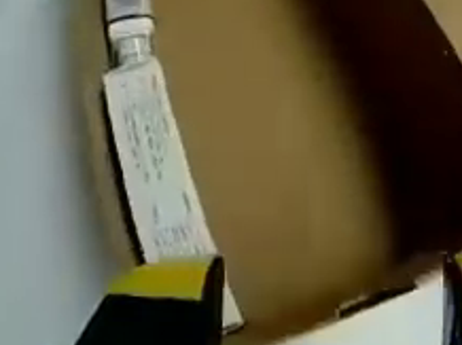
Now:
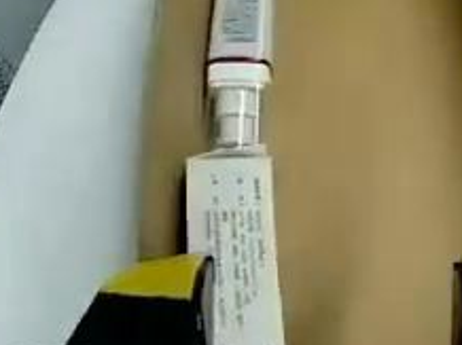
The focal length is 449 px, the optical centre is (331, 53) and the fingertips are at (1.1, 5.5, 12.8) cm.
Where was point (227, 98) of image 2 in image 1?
[126, 44]
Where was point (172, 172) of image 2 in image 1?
[95, 90]
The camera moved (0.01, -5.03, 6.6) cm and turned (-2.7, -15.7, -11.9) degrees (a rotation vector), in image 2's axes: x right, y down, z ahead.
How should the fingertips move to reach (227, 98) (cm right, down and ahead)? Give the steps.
Match in image 1: (126, 44)
Lens distortion: noticeable, but triangulation still works here
Without the rotation = (126, 44) rotated by (2.7, 15.7, 11.9) degrees = (268, -2)
Parallax in y = -2 − 98 = -100 px
Pixels from centre = -2 − 53 = -55 px
Depth = (focal length × move down − pixels from centre × move ahead) / parallax = (449 × (-5.03) − (-55) × 6.6) / (-100) = (-2258.47 − (-363)) / (-100) = -1895.47 / (-100) = 19.0 cm
Right of the camera = (x − centre x) × depth / focal length = (227 − 331) × 19.0 / 449 = -4.4 cm
Down from the camera = (y − centre y) × depth / focal length = (98 − 53) × 19.0 / 449 = 1.9 cm
Offset = (right, down, depth) − fingertips = (-4.4, 1.9, 19.0) − (1.1, 5.5, 12.8) = (-5.5, -3.6, 6.2) cm
If I closed now, would that point be between the fingertips? no
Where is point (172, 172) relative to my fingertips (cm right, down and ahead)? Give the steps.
Match in image 1: (95, 90)
Lens distortion: too large to triangulate
Depth by eye ≈ 13.6 cm
Right of the camera ≈ -5.2 cm
Down from the camera ≈ 3.9 cm
Offset = (right, down, depth) − fingertips = (-5.2, 3.9, 13.6) − (1.1, 5.5, 12.8) = (-6.3, -1.6, 0.8) cm
If I closed now, would that point be between the fingertips? no
